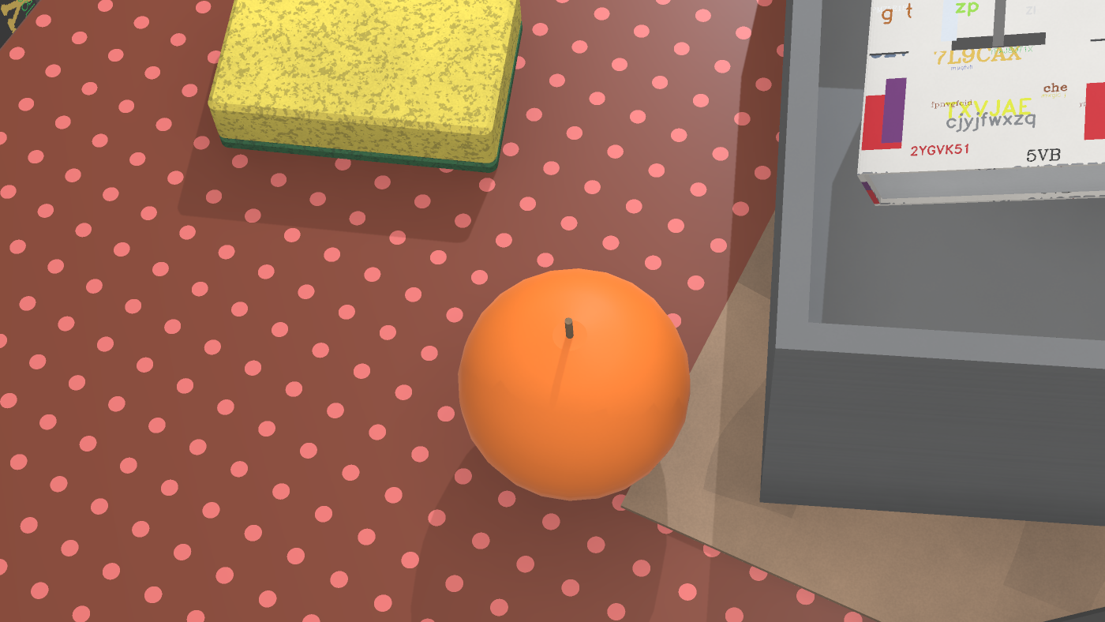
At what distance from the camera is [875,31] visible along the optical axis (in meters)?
0.679

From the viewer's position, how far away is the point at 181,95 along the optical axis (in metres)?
0.822

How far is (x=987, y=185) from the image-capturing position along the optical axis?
664mm

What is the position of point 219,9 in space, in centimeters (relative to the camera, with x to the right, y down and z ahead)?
(-13.5, -12.2, 84.1)

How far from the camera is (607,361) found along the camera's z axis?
67.7cm

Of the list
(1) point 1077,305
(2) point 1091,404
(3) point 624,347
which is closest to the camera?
(2) point 1091,404

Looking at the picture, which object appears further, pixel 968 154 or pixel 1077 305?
pixel 1077 305

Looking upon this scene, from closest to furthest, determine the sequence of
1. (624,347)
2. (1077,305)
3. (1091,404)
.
1. (1091,404)
2. (624,347)
3. (1077,305)

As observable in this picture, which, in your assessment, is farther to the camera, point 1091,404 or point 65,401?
point 65,401

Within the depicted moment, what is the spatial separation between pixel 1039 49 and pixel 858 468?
150mm

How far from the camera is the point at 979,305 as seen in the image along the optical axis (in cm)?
75.6

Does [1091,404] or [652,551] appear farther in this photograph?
[652,551]

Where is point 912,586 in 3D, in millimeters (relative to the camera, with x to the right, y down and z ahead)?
(123, 94, 711)

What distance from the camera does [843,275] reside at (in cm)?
76.5

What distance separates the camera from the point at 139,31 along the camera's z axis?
83.8cm

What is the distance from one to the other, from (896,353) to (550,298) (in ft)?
0.412

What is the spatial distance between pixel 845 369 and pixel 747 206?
0.167 m

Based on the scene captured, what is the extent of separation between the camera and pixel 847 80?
805mm

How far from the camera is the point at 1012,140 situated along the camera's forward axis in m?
0.647

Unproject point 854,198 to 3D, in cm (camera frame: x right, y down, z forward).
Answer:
(11.3, -4.2, 78.0)

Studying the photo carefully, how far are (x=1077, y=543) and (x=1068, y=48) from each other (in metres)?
0.175

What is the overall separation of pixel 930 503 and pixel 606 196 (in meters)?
0.173

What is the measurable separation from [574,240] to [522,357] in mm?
113
